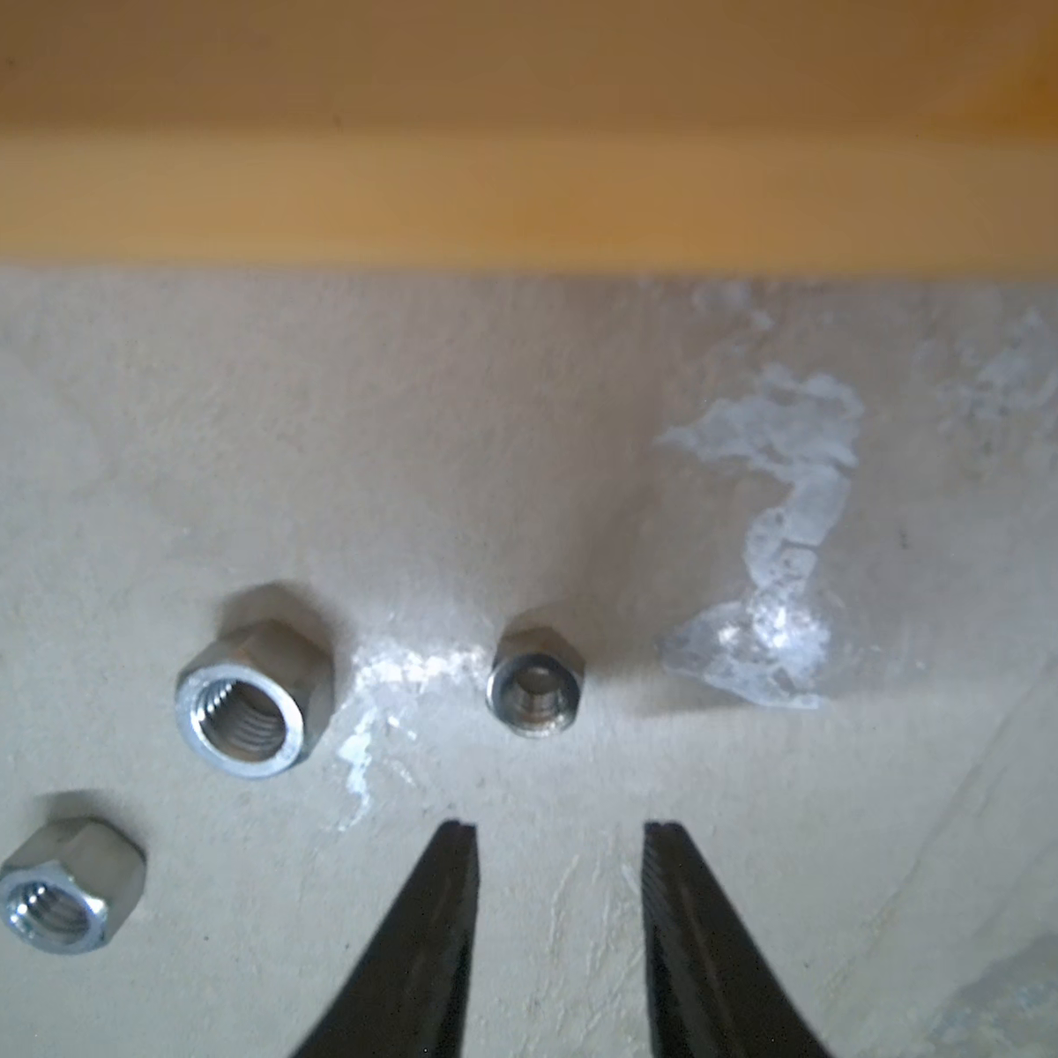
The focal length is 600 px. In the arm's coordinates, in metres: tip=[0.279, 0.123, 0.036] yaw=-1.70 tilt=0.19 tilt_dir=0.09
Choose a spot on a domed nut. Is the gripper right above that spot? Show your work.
Domed nut: at (537, 674)
Spot straight below the gripper: (569, 748)
Gap right in the picture ~ -0.005 m
Gap up in the picture ~ 0.018 m
Picture right, in the arm's axes = (cos(yaw), sin(yaw)) = (cos(-1.70), sin(-1.70)) = (-0.129, -0.992)
Picture up, in the arm's axes = (-sin(yaw), cos(yaw)) = (0.992, -0.129)
Move = gap right * picture right + gap up * picture up = -0.005 * (-0.129, -0.992) + 0.018 * (0.992, -0.129) = (0.019, 0.003) m
Target = tip + move = (0.279, 0.123) + (0.019, 0.003) = (0.298, 0.126) m
Distance to move = sqrt(0.019**2 + 0.003**2) = 0.019 m
Lined up (within 0.02 m)? 0.019 < 0.02, so yes
